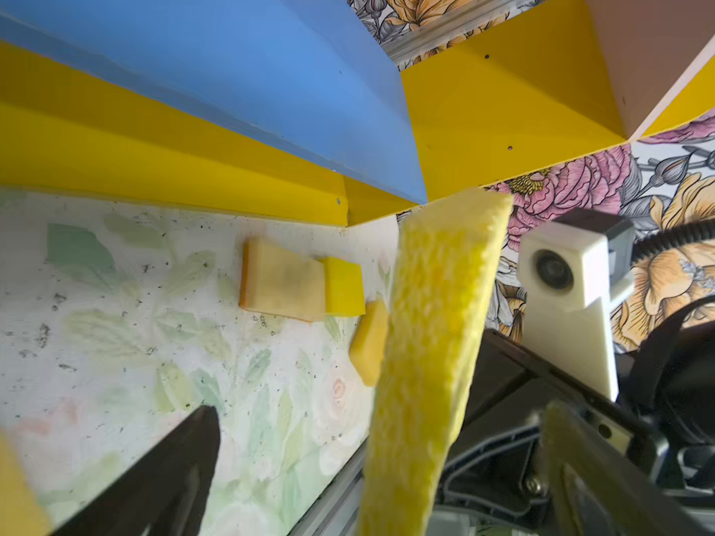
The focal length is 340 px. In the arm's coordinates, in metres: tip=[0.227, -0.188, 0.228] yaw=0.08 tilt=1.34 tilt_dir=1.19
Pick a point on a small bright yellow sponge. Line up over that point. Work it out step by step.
Small bright yellow sponge: at (342, 274)
Spot straight below the gripper: (23, 455)
Error right in the image ≈ 0.254 m
Error up in the image ≈ 0.210 m
Image right, in the arm's axes = (cos(yaw), sin(yaw)) = (cos(0.08), sin(0.08)) = (0.997, 0.080)
Image up, in the arm's axes = (-sin(yaw), cos(yaw)) = (-0.080, 0.997)
Move = error right * image right + error up * image up = 0.254 * (0.997, 0.080) + 0.210 * (-0.080, 0.997) = (0.236, 0.230) m
New position = tip + move = (0.227, -0.188) + (0.236, 0.230) = (0.463, 0.042) m
Distance to move = sqrt(0.236^2 + 0.230^2) = 0.330 m
Already lined up (within 0.02 m)? 0.330 >= 0.02, so no
